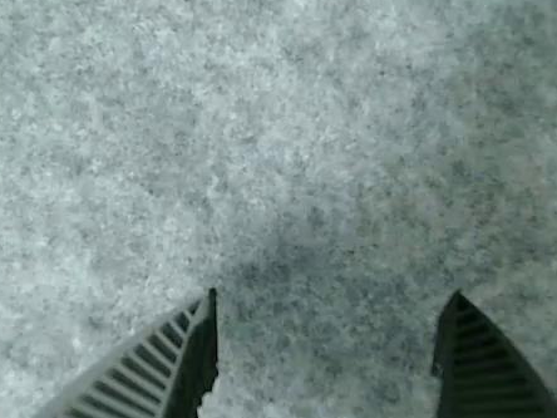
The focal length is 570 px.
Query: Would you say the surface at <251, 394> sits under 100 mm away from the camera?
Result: no
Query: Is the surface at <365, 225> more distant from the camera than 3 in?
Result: yes
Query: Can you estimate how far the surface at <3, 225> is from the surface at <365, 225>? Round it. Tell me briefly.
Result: The distance from the surface at <365, 225> to the surface at <3, 225> is 9 cm.
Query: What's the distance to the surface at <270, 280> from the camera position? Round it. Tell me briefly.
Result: The surface at <270, 280> is at a depth of 15 cm.
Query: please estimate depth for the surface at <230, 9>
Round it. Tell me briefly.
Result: The range from the camera to the surface at <230, 9> is 13 cm.
